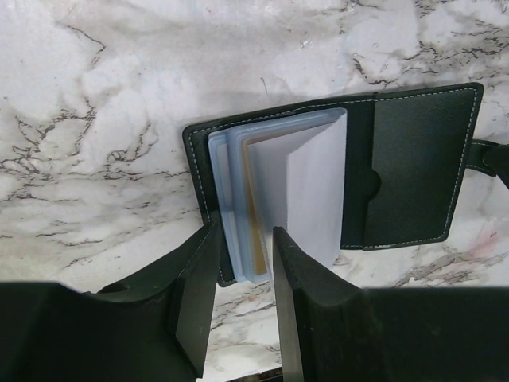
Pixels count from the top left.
Is 11 centimeters forward too far, in the sense that the gripper's fingertips would go past the card holder at [413, 159]? Return a boolean.
True
Tell me whether the tan-gold credit card at [253, 231] needs to go down or up in the image to reach the card holder at [413, 159].
Up.
For avoiding the card holder at [413, 159], which lateral direction is correct for the gripper?
Left.
Getting the tan-gold credit card at [253, 231] to the card holder at [413, 159] means moving it which way on screen, right or left?
Right.
